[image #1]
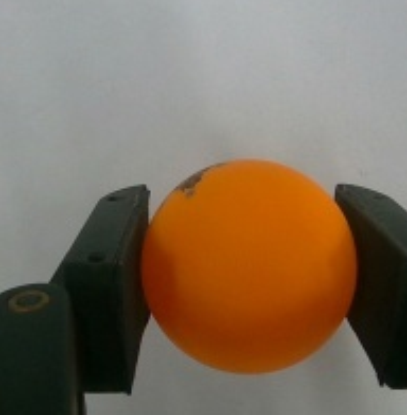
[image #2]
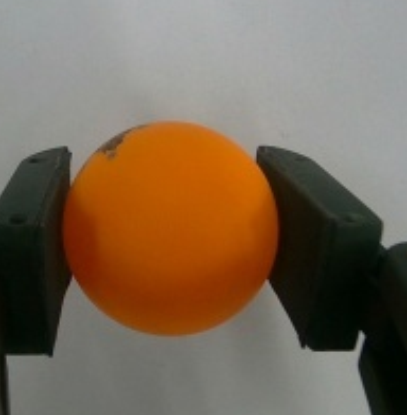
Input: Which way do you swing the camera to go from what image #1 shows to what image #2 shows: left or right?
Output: right
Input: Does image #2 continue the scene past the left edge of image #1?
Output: no
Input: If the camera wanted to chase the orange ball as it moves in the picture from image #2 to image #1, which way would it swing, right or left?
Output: right
